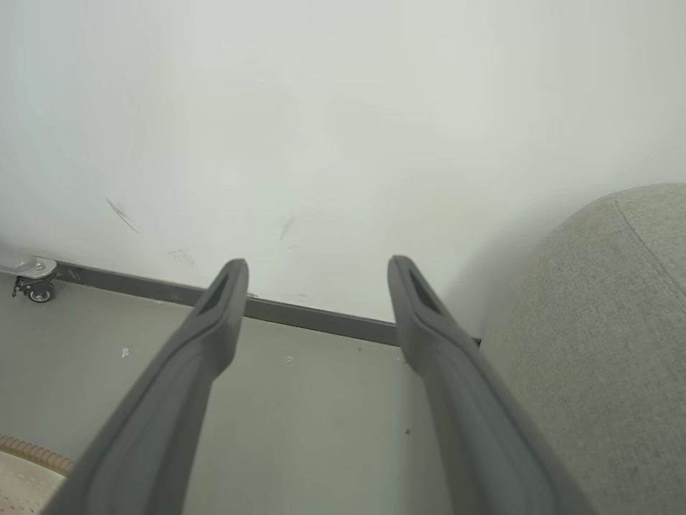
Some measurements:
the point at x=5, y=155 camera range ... 45 centimeters
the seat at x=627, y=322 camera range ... 22 centimeters
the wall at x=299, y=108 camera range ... 36 centimeters
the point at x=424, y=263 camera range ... 46 centimeters
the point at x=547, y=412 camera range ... 25 centimeters
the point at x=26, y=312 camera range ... 53 centimeters
